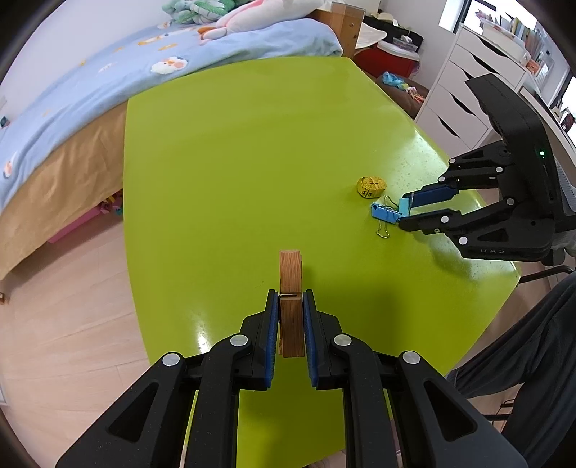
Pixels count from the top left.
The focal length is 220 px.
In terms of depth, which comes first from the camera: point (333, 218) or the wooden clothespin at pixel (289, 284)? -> the wooden clothespin at pixel (289, 284)
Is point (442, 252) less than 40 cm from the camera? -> yes
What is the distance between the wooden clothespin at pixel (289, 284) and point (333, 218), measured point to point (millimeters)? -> about 96 mm
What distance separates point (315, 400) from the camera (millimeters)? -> about 131 mm
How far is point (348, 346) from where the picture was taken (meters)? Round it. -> about 0.07 m
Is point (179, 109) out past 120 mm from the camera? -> yes
